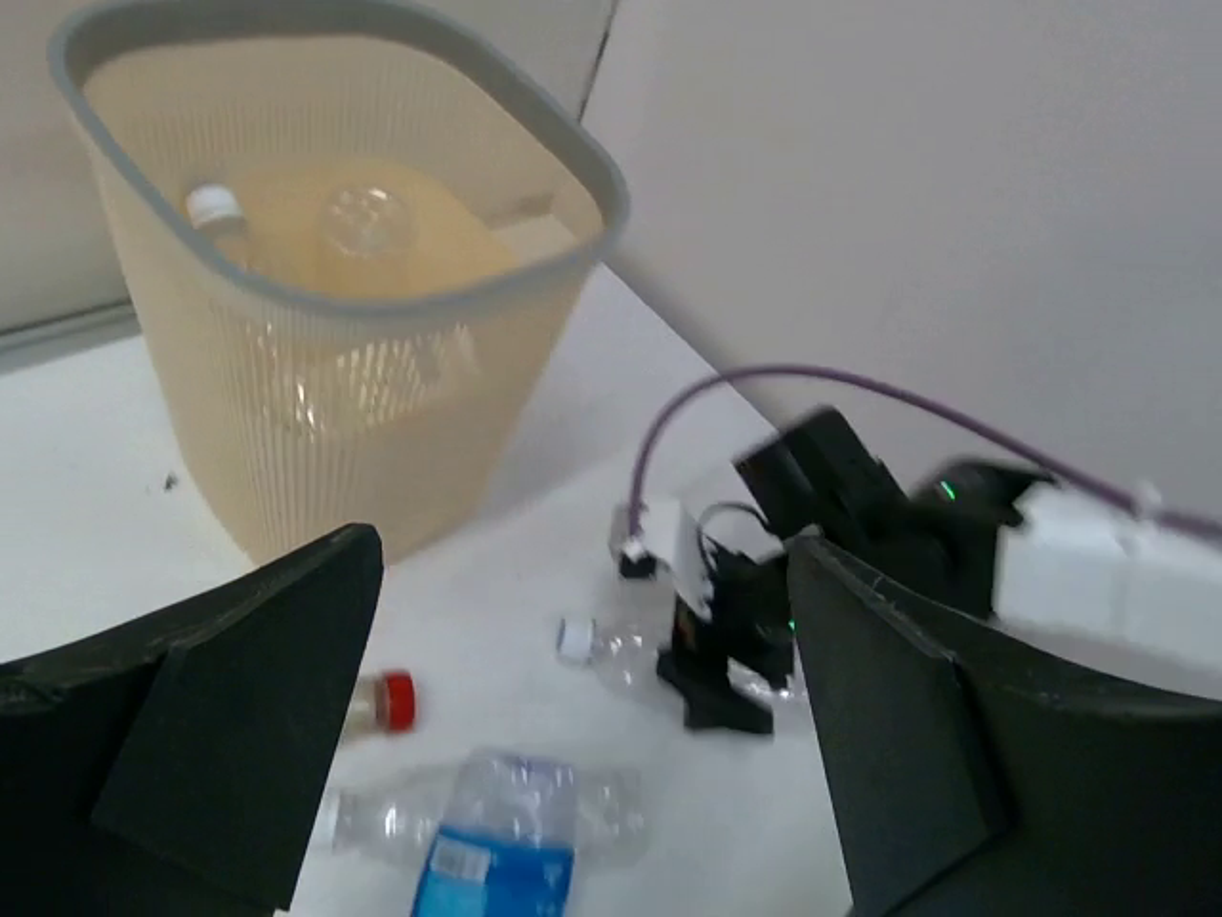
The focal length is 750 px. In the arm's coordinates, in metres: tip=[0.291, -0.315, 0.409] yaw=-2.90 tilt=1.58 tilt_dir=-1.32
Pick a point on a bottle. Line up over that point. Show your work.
Bottle: pixel (214, 211)
Where the gripper would land: (374, 901)
Offset right in the image ≈ -0.175 m
Offset up in the image ≈ 0.297 m
Image right, in the arm's axes = (cos(yaw), sin(yaw)) = (cos(-2.90), sin(-2.90)) = (-0.971, -0.239)
Image up, in the arm's axes = (-sin(yaw), cos(yaw)) = (0.239, -0.971)
Move = offset right × image right + offset up × image up = -0.175 × (-0.971, -0.239) + 0.297 × (0.239, -0.971) = (0.241, -0.247) m
Goal = tip + move = (0.291, -0.315) + (0.241, -0.247) = (0.532, -0.562) m
Length of the move = √(0.241² + (-0.247)²) = 0.345 m
Lined up already (within 0.02 m)? 0.345 ≥ 0.02, so no
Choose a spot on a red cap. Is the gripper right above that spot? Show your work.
Red cap: pixel (396, 698)
Where the gripper would land: (374, 901)
Offset right in the image ≈ -0.012 m (measured in the arm's xy plane; from this camera angle, the point appears right of the landing spot)
Offset up in the image ≈ 0.108 m
Image right, in the arm's axes = (cos(yaw), sin(yaw)) = (cos(-2.90), sin(-2.90)) = (-0.971, -0.239)
Image up, in the arm's axes = (-sin(yaw), cos(yaw)) = (0.239, -0.971)
Move = offset right × image right + offset up × image up = -0.012 × (-0.971, -0.239) + 0.108 × (0.239, -0.971) = (0.037, -0.102) m
Goal = tip + move = (0.291, -0.315) + (0.037, -0.102) = (0.328, -0.417) m
Length of the move = √(0.037² + (-0.102)²) = 0.109 m
Lined up (within 0.02 m)? 0.109 ≥ 0.02, so no
